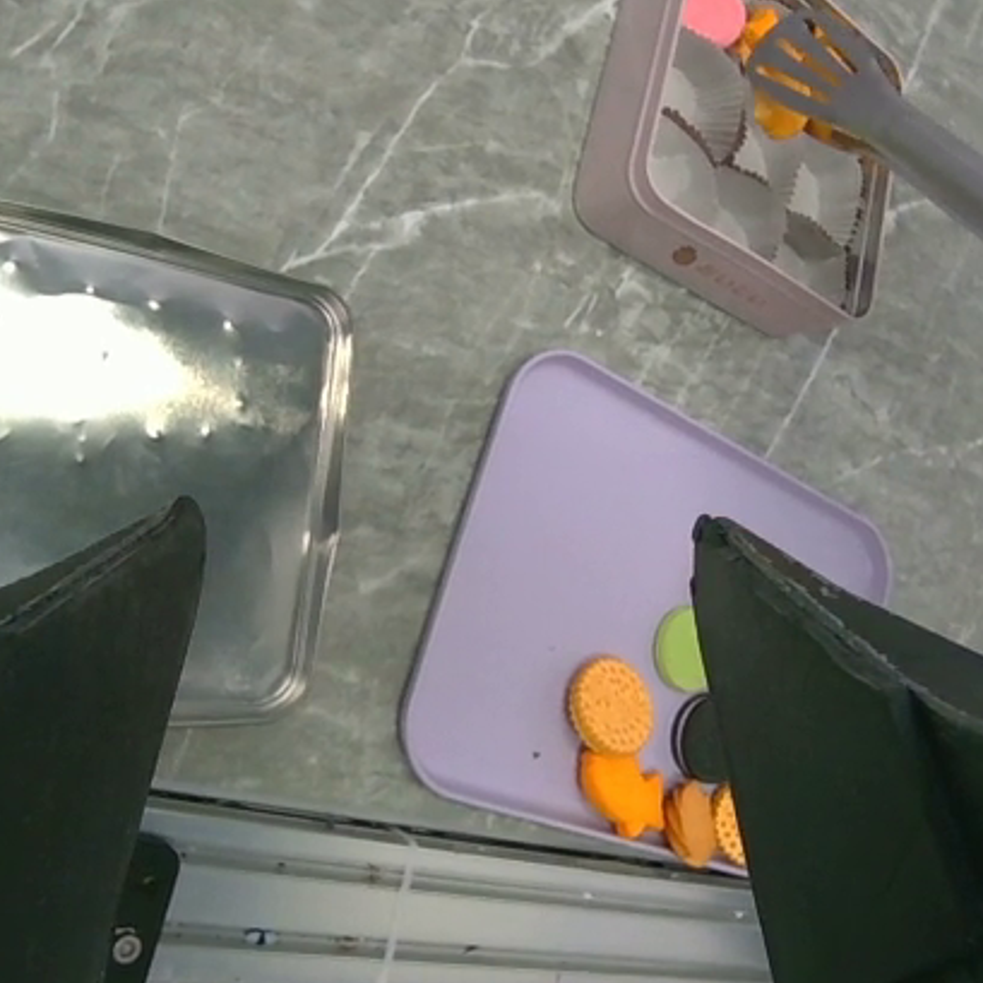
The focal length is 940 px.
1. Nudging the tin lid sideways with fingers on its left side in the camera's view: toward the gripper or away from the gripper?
toward the gripper
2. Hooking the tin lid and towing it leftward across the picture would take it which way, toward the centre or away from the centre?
away from the centre
